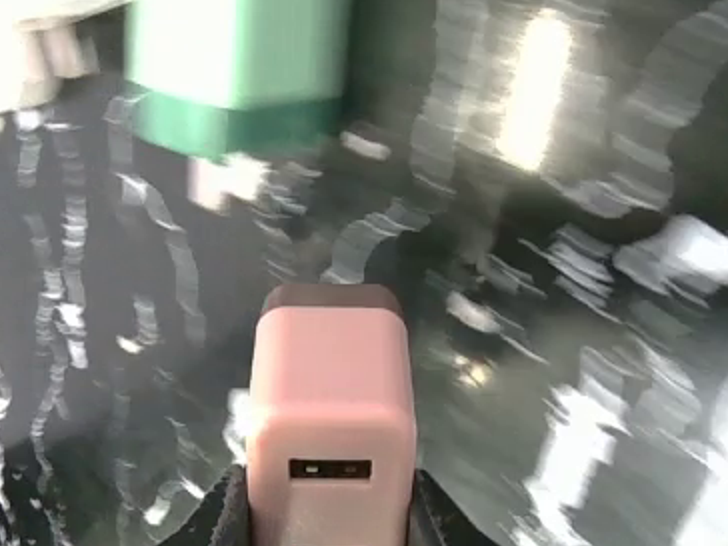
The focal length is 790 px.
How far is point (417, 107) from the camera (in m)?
0.18
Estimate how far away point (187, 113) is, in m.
0.17
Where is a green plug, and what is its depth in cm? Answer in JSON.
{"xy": [241, 11], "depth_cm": 15.6}
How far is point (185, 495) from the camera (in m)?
0.29
